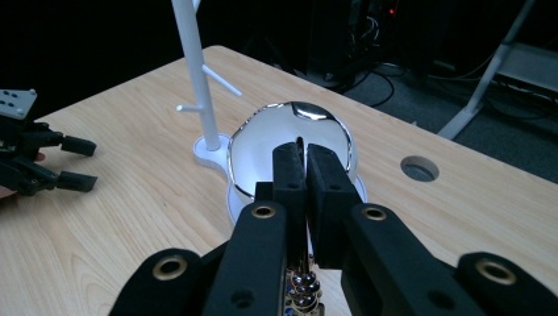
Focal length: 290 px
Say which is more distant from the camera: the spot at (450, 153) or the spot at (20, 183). The spot at (450, 153)
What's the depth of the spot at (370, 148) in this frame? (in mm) 419 mm
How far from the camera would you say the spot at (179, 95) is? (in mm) 542 mm
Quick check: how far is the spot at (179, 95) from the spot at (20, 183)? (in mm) 287 mm
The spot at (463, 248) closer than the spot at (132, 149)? Yes
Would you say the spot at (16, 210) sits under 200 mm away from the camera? No
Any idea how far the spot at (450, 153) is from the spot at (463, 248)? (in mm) 153 mm
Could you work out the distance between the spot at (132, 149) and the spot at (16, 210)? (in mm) 156 mm
